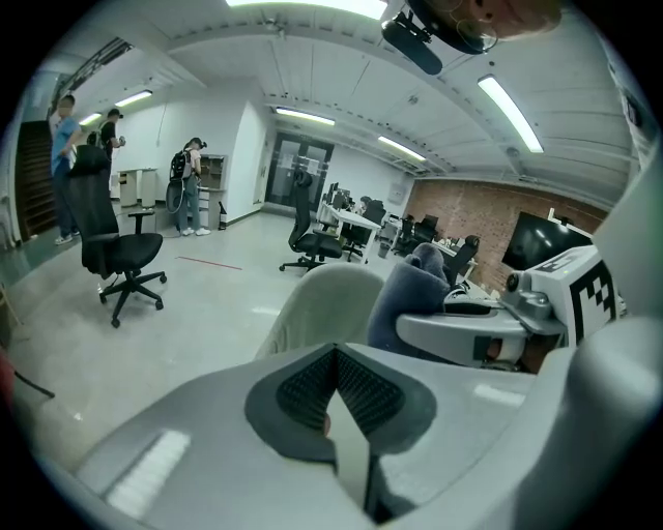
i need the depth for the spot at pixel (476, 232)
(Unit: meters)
Roughly 2.622 meters
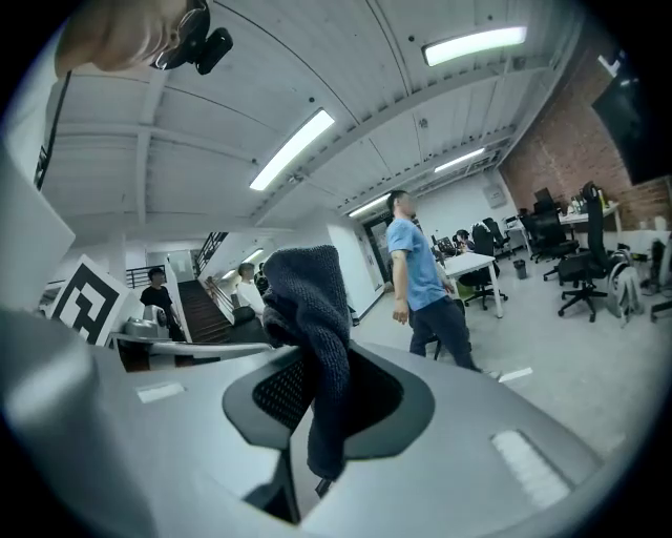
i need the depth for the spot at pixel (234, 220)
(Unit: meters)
Roughly 2.771 meters
